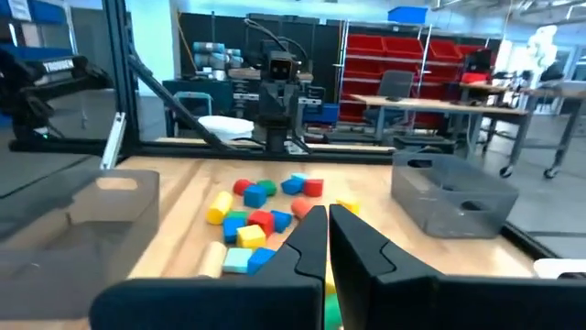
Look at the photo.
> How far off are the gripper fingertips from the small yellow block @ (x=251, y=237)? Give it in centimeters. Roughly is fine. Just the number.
29
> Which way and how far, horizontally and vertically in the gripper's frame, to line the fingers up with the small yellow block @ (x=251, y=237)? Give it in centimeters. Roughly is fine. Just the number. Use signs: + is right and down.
-7, 16
